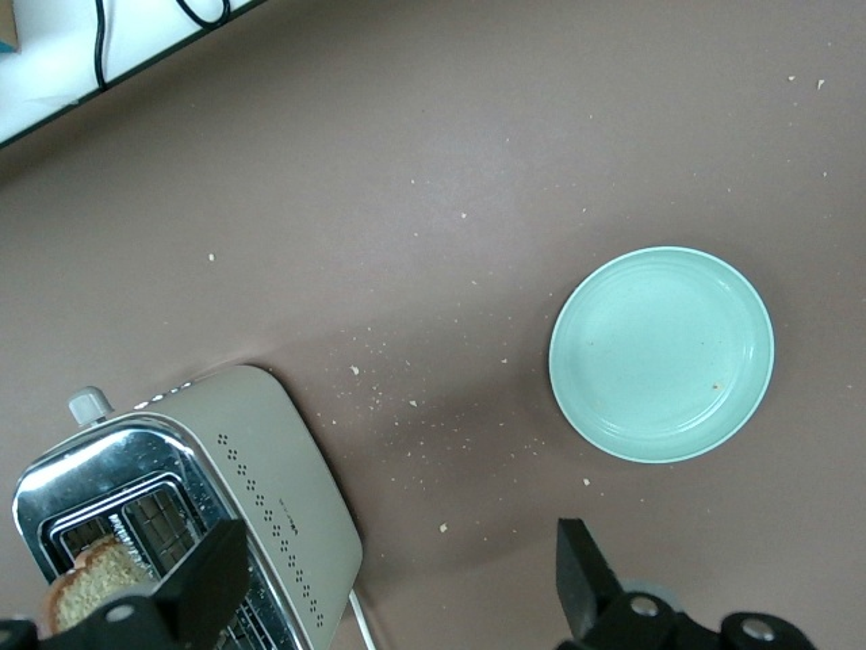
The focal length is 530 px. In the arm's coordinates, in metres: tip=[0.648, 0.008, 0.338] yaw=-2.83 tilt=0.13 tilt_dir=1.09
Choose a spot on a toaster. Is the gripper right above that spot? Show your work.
Toaster: at (221, 447)
Where the gripper would land: (459, 331)
Offset right in the picture ~ -0.162 m
Offset up in the picture ~ -0.054 m
Picture right, in the arm's axes = (cos(yaw), sin(yaw)) = (cos(-2.83), sin(-2.83)) = (-0.952, -0.307)
Picture up, in the arm's axes = (-sin(yaw), cos(yaw)) = (0.307, -0.952)
Move = offset right * picture right + offset up * picture up = -0.162 * (-0.952, -0.307) + (-0.054) * (0.307, -0.952) = (0.138, 0.101) m
New position = tip + move = (0.648, 0.008) + (0.138, 0.101) = (0.786, 0.109) m
Distance to move = sqrt(0.138**2 + 0.101**2) = 0.171 m
Lined up (within 0.02 m)? 0.171 >= 0.02, so no
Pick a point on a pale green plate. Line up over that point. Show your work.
Pale green plate: at (663, 341)
Where the gripper would land: (459, 331)
Offset right in the picture ~ 0.189 m
Offset up in the picture ~ -0.010 m
Picture right, in the arm's axes = (cos(yaw), sin(yaw)) = (cos(-2.83), sin(-2.83)) = (-0.952, -0.307)
Picture up, in the arm's axes = (-sin(yaw), cos(yaw)) = (0.307, -0.952)
Move = offset right * picture right + offset up * picture up = 0.189 * (-0.952, -0.307) + (-0.010) * (0.307, -0.952) = (-0.183, -0.049) m
New position = tip + move = (0.648, 0.008) + (-0.183, -0.049) = (0.465, -0.041) m
Distance to move = sqrt((-0.183)**2 + (-0.049)**2) = 0.189 m
Already lined up (within 0.02 m)? 0.189 >= 0.02, so no
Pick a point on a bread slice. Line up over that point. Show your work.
Bread slice: at (106, 569)
Where the gripper would land: (459, 331)
Offset right in the picture ~ -0.234 m
Offset up in the picture ~ -0.129 m
Picture right, in the arm's axes = (cos(yaw), sin(yaw)) = (cos(-2.83), sin(-2.83)) = (-0.952, -0.307)
Picture up, in the arm's axes = (-sin(yaw), cos(yaw)) = (0.307, -0.952)
Move = offset right * picture right + offset up * picture up = -0.234 * (-0.952, -0.307) + (-0.129) * (0.307, -0.952) = (0.183, 0.195) m
New position = tip + move = (0.648, 0.008) + (0.183, 0.195) = (0.831, 0.203) m
Distance to move = sqrt(0.183**2 + 0.195**2) = 0.267 m
Already lined up (within 0.02 m)? 0.267 >= 0.02, so no
